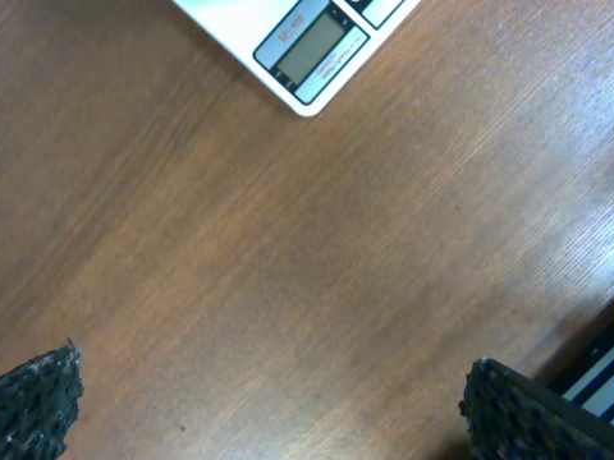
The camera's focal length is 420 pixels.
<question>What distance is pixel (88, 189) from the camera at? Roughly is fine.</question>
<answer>322 mm</answer>
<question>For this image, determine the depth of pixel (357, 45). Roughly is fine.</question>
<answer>300 mm</answer>
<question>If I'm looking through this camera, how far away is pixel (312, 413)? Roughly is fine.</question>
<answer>318 mm</answer>
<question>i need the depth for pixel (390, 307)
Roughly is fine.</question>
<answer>316 mm</answer>
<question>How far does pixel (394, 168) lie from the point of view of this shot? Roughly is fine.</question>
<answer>315 mm</answer>
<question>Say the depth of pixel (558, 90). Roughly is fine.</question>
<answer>311 mm</answer>
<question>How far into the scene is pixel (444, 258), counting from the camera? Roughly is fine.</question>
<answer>314 mm</answer>
